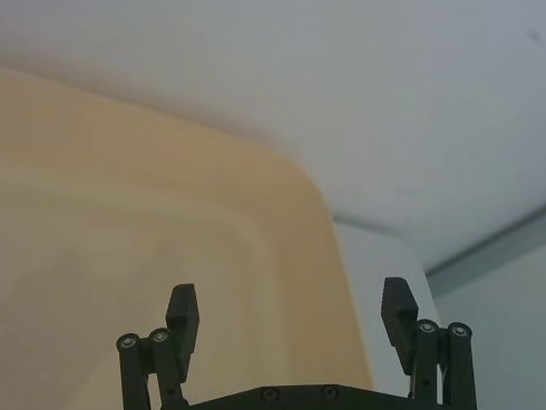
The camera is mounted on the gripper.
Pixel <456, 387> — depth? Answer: About 4.8 in
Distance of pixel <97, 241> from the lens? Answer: About 10.5 in
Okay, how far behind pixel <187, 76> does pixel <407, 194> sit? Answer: About 6.2 in
